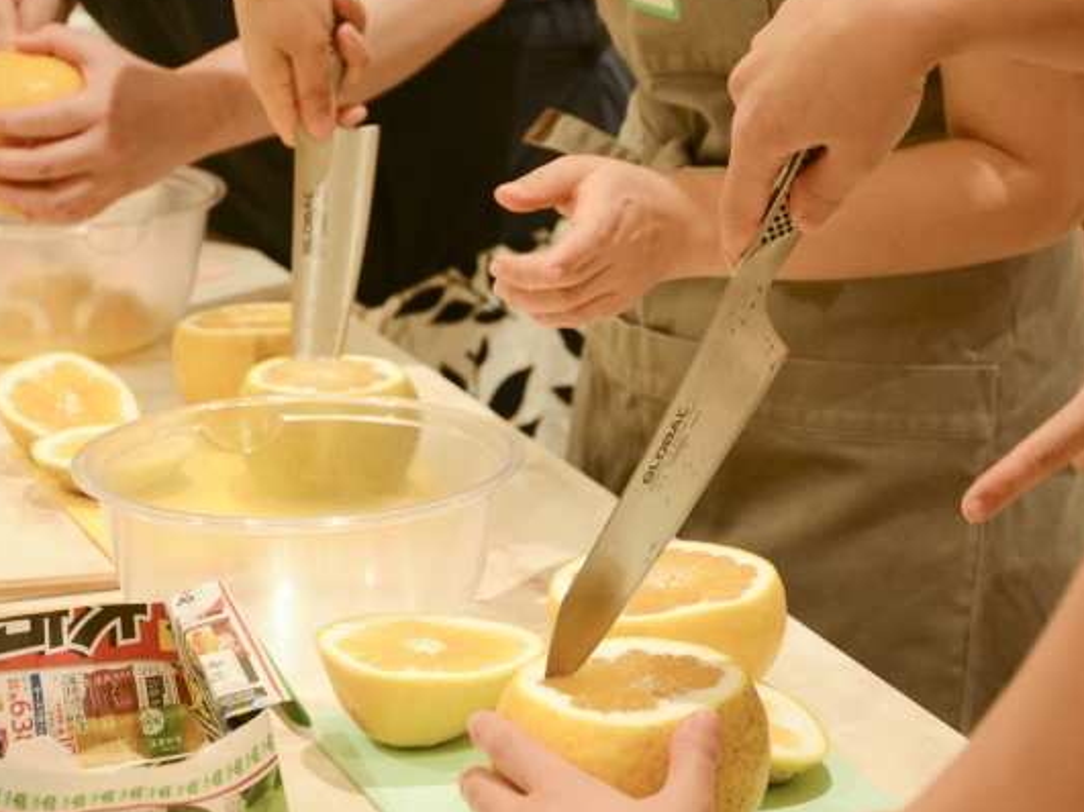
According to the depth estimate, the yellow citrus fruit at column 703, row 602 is 99.4 cm from the camera.
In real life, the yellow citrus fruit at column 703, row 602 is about 10.2 cm long.
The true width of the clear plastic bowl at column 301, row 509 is 18.5 cm.
